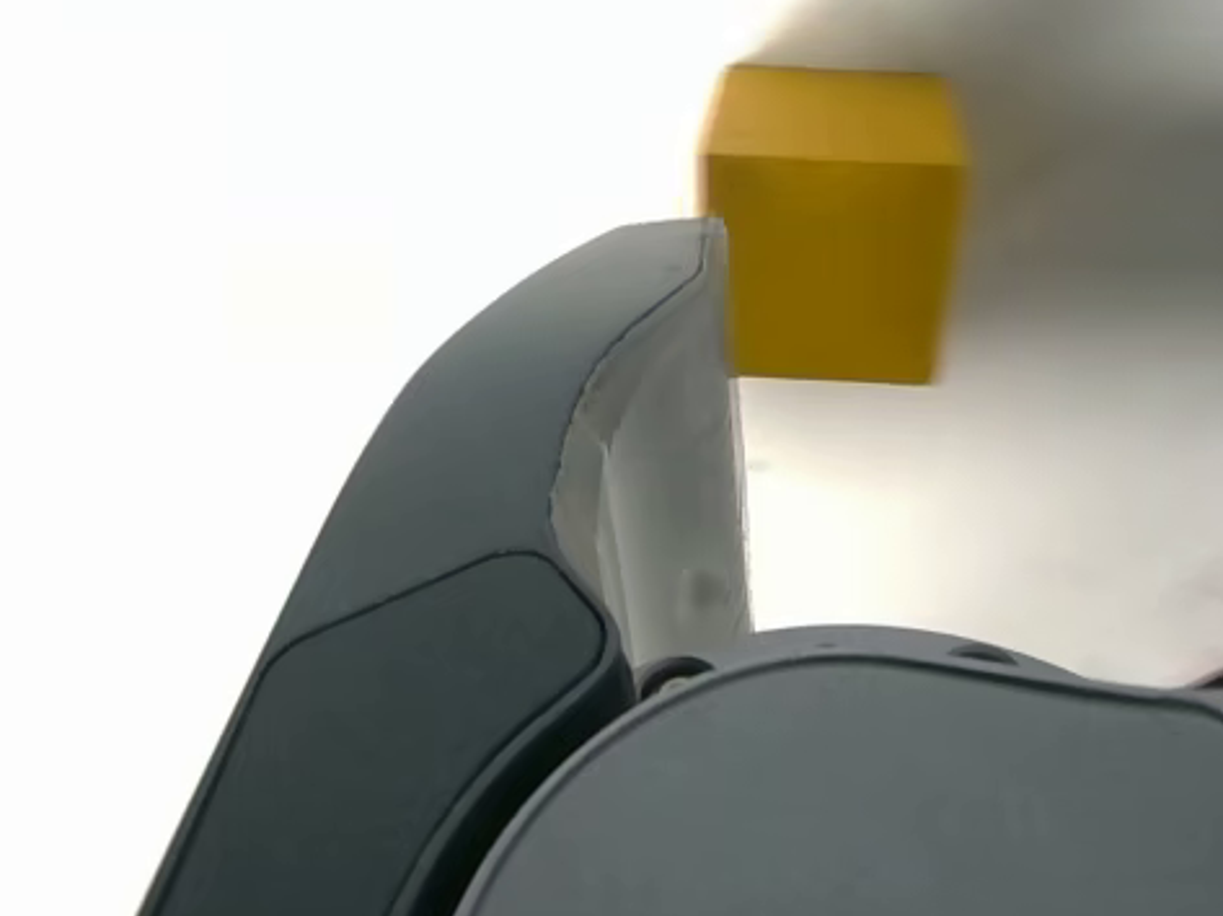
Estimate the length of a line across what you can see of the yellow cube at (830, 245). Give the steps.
Physical size ≈ 5.5 cm
Opposite edges: (824, 378), (840, 70)
Apparent size = √((840 − 824)² + (378 − 70)²) = 308 px
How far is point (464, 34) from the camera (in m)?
0.183
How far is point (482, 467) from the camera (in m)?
0.083
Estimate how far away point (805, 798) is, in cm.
5.4
